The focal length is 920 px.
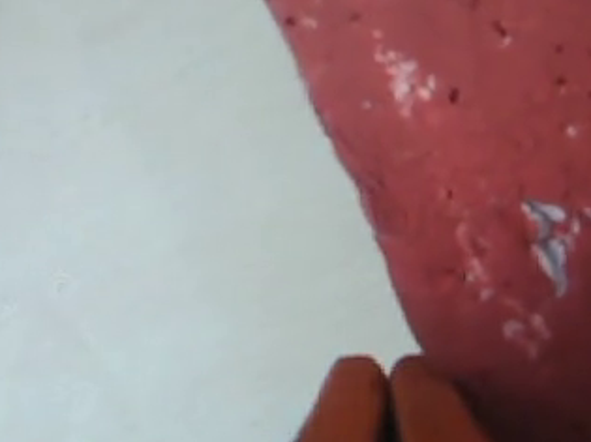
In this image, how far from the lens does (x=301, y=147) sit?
0.256 m

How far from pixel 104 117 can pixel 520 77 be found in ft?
0.592

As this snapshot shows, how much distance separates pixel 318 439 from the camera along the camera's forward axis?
0.309 feet

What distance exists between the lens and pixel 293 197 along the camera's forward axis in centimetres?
25.8

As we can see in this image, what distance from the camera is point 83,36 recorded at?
0.861 feet

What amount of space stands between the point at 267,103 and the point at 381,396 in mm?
163

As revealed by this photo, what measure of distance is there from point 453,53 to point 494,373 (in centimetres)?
3.7

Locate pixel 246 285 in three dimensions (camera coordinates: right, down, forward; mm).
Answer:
(-13, 18, 261)

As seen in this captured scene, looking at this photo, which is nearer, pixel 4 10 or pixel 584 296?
pixel 584 296

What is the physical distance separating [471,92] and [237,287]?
0.545 feet

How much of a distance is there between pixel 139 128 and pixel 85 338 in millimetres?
61

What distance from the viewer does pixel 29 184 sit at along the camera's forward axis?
0.267m

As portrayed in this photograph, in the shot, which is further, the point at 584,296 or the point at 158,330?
the point at 158,330

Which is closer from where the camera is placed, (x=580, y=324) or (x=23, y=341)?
(x=580, y=324)

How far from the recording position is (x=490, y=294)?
0.342 feet

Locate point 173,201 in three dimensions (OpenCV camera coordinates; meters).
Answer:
(-0.034, -0.006, 0.262)

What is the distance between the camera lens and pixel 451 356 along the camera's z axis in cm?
10.8

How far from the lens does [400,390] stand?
10.4 centimetres

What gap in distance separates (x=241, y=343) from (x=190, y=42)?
8.5cm

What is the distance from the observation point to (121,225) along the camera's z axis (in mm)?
265

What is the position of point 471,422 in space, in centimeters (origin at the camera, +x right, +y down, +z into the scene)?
(1.8, 2.1, 9.6)
